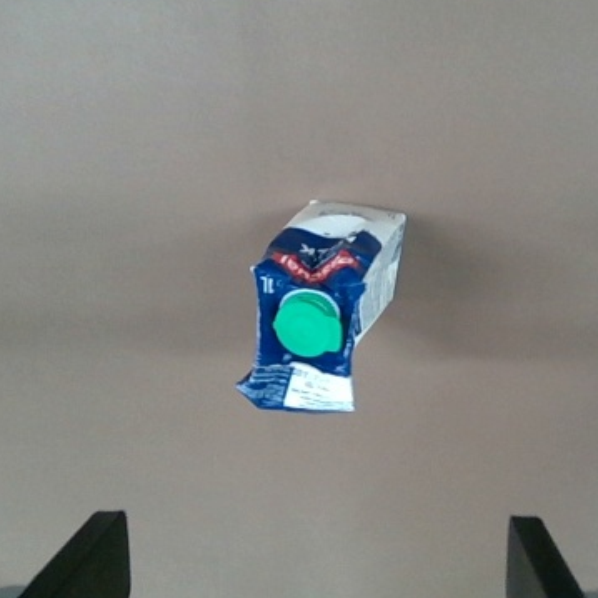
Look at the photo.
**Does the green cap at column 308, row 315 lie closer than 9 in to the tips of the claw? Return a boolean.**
true

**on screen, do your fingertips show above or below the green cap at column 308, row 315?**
below

